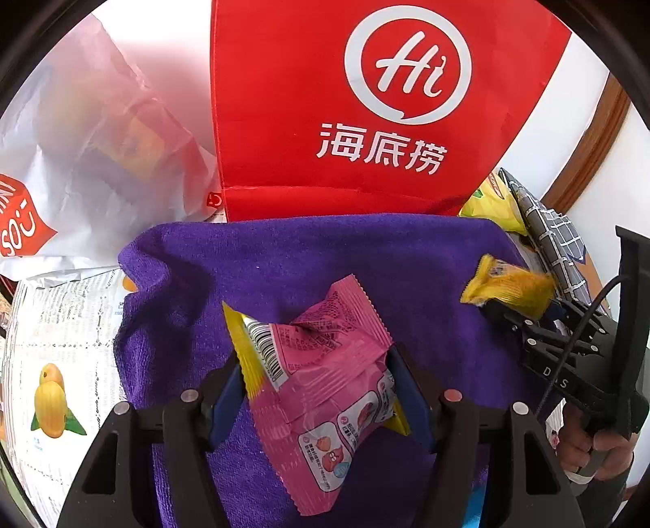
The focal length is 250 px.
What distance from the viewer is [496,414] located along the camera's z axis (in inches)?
2.42

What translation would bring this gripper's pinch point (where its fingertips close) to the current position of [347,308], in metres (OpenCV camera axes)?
(0.016, -0.019, 0.017)

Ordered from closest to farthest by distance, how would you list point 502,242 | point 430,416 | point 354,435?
point 430,416, point 354,435, point 502,242

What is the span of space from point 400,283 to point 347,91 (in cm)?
14.7

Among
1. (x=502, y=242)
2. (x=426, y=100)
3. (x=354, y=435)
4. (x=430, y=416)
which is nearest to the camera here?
(x=430, y=416)

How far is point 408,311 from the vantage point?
0.185m

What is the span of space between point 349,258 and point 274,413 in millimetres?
135

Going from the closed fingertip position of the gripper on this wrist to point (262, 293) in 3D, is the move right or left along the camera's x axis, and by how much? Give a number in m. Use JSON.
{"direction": "left", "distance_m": 0.040}

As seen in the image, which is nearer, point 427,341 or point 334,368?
point 334,368

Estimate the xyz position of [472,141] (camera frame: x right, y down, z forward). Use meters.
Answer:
(0.114, -0.106, 0.139)

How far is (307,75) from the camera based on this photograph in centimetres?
9.9

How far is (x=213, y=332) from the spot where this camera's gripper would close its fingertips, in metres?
0.072

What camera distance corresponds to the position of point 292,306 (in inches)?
6.68

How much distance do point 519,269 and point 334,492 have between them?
0.218m

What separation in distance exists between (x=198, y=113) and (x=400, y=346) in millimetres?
255

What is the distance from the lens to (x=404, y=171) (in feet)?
0.539

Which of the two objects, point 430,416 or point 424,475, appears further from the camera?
point 424,475

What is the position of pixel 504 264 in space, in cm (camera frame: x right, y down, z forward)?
(17.1, -1.7, 18.6)

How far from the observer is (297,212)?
0.185 meters

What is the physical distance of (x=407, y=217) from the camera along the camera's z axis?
0.632 ft

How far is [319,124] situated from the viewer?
12.8cm

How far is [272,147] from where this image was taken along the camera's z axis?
0.450 feet

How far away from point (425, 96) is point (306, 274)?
0.150m

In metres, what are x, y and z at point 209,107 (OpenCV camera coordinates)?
(-0.106, -0.166, 0.177)

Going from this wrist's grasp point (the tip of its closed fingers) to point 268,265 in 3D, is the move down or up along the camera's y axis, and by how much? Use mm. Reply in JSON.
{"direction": "up", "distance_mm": 47}

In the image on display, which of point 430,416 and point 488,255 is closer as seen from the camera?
point 430,416

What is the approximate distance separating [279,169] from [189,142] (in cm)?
8.7
